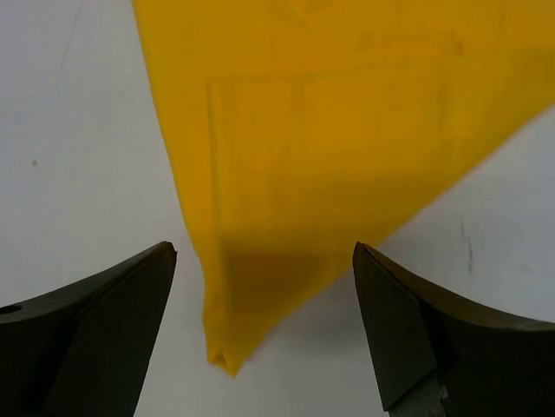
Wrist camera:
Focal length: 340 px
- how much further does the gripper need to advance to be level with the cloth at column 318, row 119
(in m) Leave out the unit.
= 0.105
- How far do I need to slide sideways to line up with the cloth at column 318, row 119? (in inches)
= right by 1.3
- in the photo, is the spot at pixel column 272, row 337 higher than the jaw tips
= no
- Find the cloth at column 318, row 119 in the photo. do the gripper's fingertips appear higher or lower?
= lower
